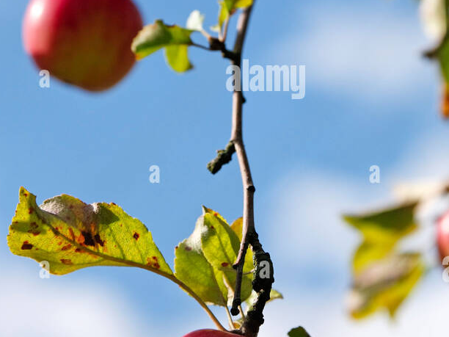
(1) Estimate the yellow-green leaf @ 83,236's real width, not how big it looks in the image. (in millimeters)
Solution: 30
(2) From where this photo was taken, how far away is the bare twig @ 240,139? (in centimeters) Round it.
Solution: 64
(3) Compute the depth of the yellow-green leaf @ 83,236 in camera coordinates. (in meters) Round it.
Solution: 0.64
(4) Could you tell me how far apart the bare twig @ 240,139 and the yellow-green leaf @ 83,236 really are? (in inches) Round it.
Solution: 3
